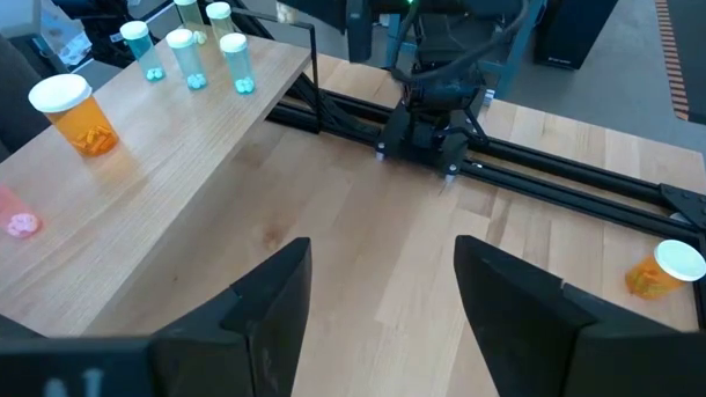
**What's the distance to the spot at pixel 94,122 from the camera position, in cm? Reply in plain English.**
The distance between the lens and the spot at pixel 94,122 is 34.4 cm.

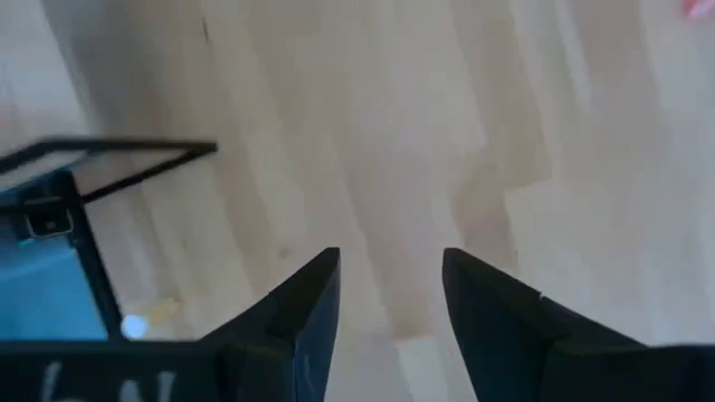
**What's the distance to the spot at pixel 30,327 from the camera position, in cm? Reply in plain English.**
The distance between the lens and the spot at pixel 30,327 is 40.4 cm.

